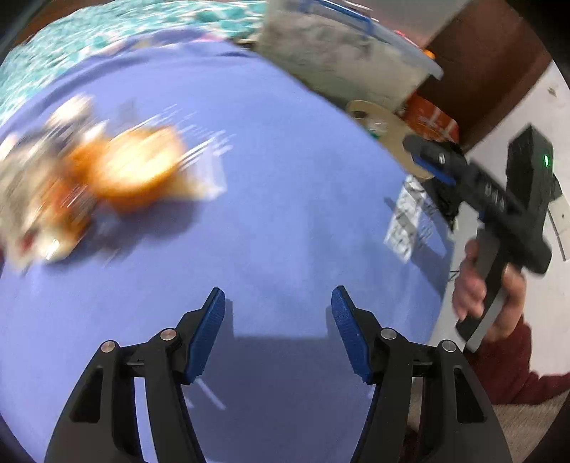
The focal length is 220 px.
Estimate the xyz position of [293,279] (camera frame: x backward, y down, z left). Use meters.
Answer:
(-0.152, 0.028, -0.010)

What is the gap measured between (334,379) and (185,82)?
0.373 m

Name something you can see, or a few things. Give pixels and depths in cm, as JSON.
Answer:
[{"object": "blue cloth", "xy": [285, 214], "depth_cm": 17.3}, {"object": "blurred orange peel", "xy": [132, 171], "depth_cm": 10.7}]

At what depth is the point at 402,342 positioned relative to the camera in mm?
65

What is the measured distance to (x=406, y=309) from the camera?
17.0cm

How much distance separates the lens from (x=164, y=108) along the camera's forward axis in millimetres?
193

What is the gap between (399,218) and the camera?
0.216m

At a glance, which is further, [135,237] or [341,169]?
[341,169]

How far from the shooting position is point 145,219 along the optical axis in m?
0.138

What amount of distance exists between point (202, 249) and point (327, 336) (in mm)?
106

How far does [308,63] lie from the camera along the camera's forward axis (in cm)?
39.0

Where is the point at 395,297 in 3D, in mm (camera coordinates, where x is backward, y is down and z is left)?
(-171, 53, -104)

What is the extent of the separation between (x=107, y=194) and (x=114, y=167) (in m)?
0.019

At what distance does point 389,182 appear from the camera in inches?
9.35

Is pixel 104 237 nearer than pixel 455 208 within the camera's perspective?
Yes

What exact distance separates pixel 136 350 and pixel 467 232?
3.267 ft

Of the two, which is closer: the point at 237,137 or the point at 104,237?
the point at 104,237

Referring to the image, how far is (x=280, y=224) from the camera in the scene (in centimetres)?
16.8
